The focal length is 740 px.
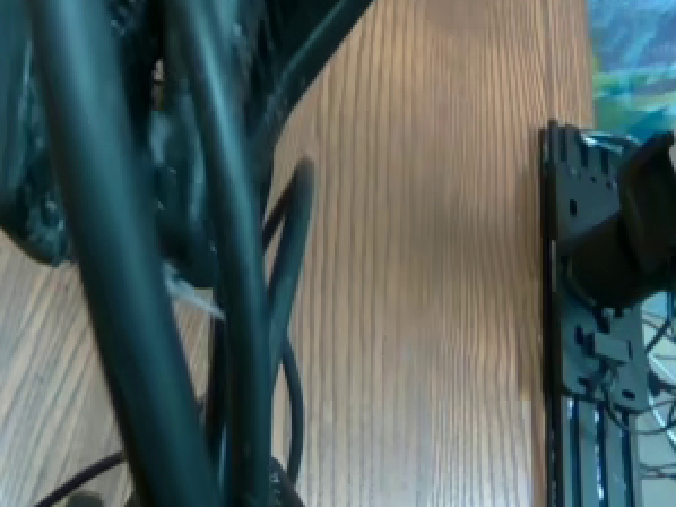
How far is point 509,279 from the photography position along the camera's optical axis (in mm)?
601

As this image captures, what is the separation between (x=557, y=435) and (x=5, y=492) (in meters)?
0.366

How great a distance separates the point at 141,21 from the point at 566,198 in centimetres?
59.0

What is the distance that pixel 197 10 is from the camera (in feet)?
0.218

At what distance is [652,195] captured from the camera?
1.582ft

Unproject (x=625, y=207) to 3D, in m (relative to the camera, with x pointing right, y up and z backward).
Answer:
(0.184, 0.031, -0.509)

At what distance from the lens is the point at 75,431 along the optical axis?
42.8 centimetres

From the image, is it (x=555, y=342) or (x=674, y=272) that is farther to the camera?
(x=555, y=342)

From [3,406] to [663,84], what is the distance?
3.711 ft

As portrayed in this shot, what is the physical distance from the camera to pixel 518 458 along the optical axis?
1.758 ft

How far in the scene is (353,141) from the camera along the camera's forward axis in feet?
1.985

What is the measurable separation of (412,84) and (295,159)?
14.9cm

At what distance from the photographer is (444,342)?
552 millimetres

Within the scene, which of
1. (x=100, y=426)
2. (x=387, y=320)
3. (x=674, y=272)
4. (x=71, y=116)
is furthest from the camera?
(x=387, y=320)

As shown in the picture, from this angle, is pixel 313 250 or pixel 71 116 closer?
pixel 71 116

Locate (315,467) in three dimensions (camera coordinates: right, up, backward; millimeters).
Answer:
(-16, -136, -476)

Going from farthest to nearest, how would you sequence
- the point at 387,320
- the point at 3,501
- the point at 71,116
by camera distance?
the point at 387,320, the point at 3,501, the point at 71,116

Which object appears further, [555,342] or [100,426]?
[555,342]

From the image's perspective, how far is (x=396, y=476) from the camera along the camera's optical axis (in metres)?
0.494

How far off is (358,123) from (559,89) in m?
0.224

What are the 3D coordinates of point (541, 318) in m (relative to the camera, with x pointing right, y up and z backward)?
(0.153, -0.049, -0.594)

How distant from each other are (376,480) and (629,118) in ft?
3.311

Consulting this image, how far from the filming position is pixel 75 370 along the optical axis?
443 millimetres
